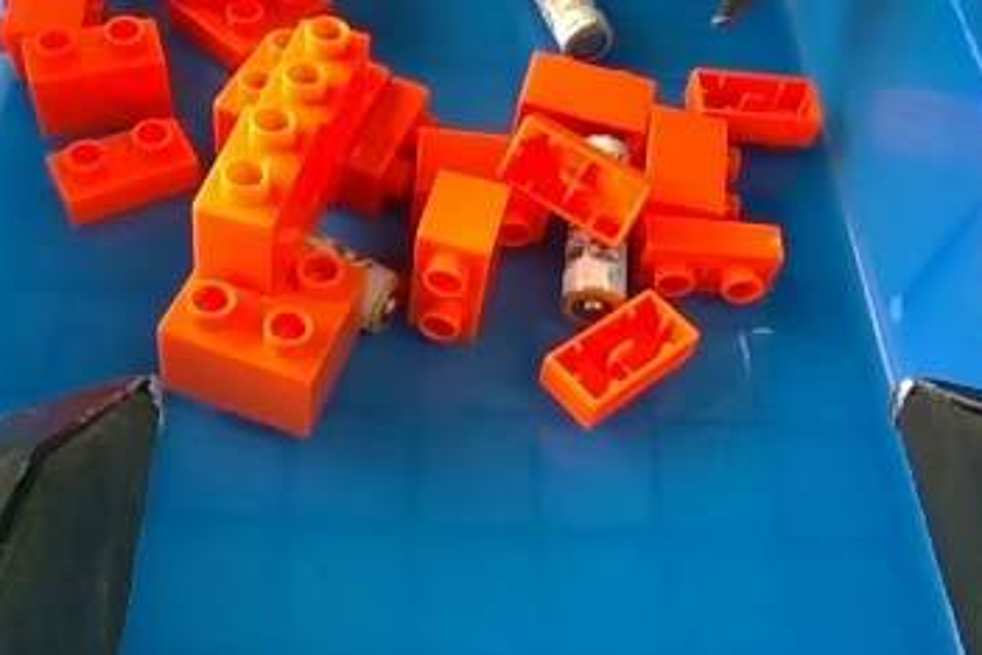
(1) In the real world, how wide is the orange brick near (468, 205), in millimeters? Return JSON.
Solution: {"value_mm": 15}
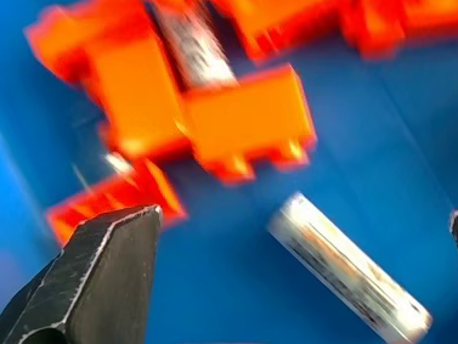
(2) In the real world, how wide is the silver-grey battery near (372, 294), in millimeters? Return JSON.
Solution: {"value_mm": 12}
